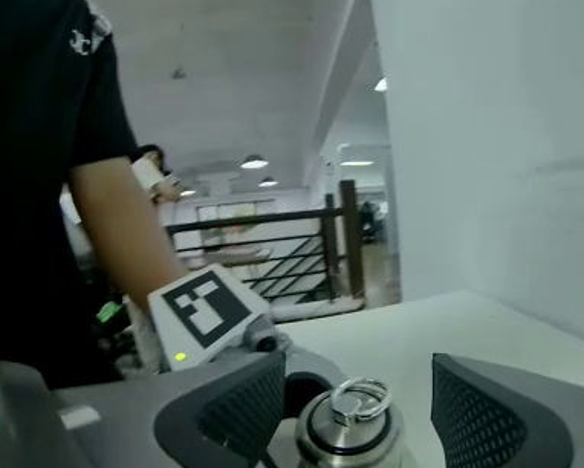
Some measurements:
closest to lens, the spot at (499,347) or the spot at (167,115)	spot at (499,347)
distance from camera to the spot at (499,75) (cm)	29.3
sensor-to-spot at (196,65) distance (cm)	291.8
the spot at (419,49) vs the spot at (537,89) closest	spot at (537,89)
the spot at (523,60) distance to camera (cm)	22.7
true distance the spot at (499,347) to the spot at (499,75) (cm)	52.7
measured distance the spot at (537,89) to the spot at (419,49) (cm)	47.2
